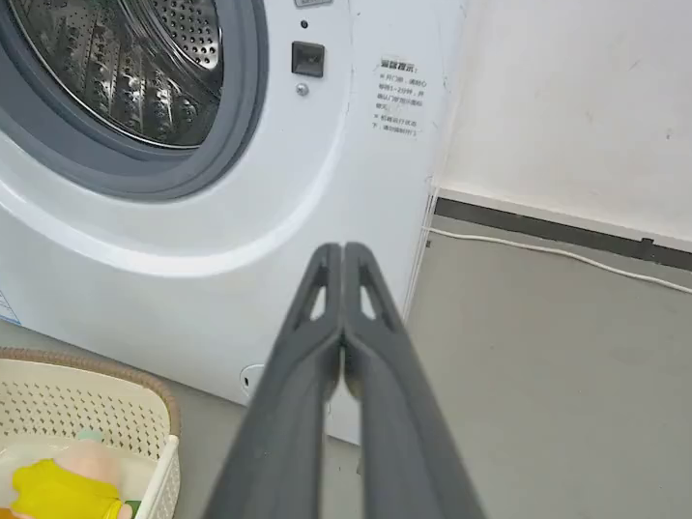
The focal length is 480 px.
| estimated 3D distance, pixel (x=231, y=3) to pixel (x=203, y=474) | 52.0 centimetres. |
| which nearer pixel (x=231, y=3) or pixel (x=572, y=103) | Pixel (x=231, y=3). |
| pixel (x=203, y=474) depth | 57.7 centimetres. |
| camera proximity pixel (x=447, y=230) vs pixel (x=414, y=12) | Pixel (x=414, y=12). |
| pixel (x=622, y=63) range from camera | 71.3 centimetres. |
